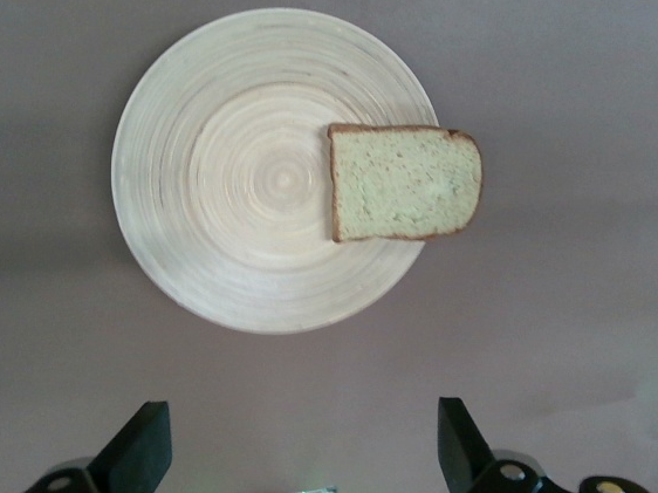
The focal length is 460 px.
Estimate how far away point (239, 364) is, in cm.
51.4
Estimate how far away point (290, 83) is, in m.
0.405
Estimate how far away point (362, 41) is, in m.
0.392
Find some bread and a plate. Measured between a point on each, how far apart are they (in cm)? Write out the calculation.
Bread: pixel (408, 182), depth ≈ 42.9 cm
Plate: pixel (223, 178), depth ≈ 42.5 cm
Difference across the image ≈ 17.4 cm
Depth difference = 42.9 − 42.5 = 0.4 cm
Straight-line distance = √(difference across the image² + depth difference²) = √(17.4² + 0.4²) = 17.4 cm
